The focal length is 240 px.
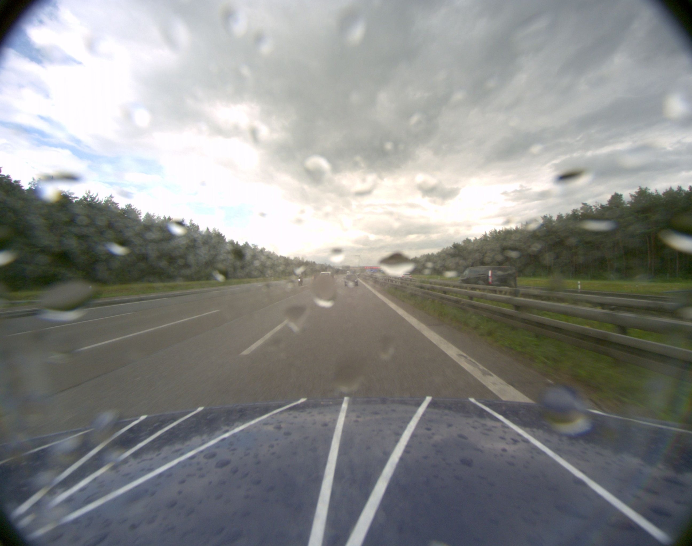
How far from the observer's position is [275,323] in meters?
8.18

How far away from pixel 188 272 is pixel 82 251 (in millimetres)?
18481

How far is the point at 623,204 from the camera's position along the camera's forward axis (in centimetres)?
4386

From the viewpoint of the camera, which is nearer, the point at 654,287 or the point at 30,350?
the point at 30,350

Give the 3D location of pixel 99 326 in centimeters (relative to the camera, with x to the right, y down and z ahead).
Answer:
(-864, 178, 848)

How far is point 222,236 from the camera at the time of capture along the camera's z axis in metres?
67.2

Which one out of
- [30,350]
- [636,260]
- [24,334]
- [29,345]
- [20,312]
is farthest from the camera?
[636,260]

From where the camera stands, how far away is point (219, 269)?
2334 inches

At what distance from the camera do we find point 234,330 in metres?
7.25

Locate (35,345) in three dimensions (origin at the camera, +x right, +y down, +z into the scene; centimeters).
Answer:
(-780, 176, 609)

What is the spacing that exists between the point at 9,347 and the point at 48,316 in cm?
707

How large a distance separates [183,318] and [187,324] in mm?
1256

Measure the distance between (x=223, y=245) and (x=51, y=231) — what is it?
3469 centimetres

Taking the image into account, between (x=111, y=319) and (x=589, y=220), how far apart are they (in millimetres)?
68188

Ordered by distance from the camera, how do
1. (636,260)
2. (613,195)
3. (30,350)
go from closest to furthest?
(30,350), (636,260), (613,195)

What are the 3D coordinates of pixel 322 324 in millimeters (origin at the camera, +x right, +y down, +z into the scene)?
(-790, 1576, 7844)

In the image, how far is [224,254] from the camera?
198ft

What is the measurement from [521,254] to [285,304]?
69.3m

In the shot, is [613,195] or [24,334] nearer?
[24,334]

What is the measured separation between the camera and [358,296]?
1608 cm

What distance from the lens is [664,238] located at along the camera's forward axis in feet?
138

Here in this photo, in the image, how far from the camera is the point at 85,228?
30296 mm

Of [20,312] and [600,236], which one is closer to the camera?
[20,312]
